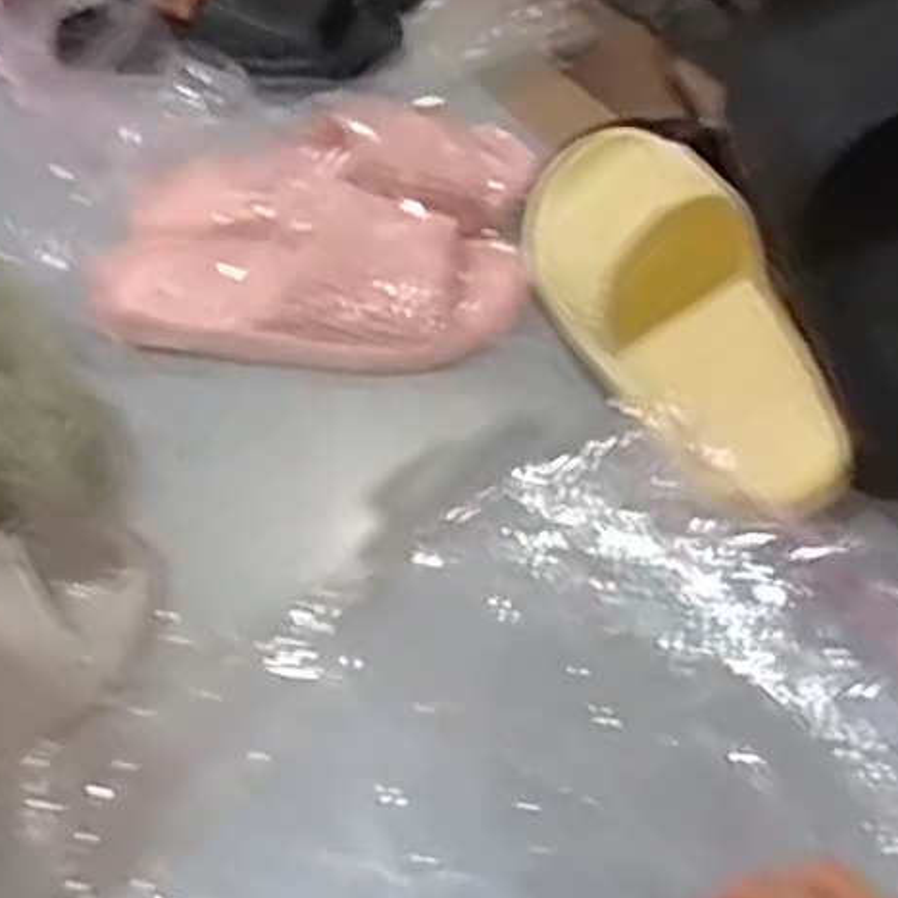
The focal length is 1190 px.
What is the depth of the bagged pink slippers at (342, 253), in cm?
69.9
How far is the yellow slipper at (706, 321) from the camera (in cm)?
60.1
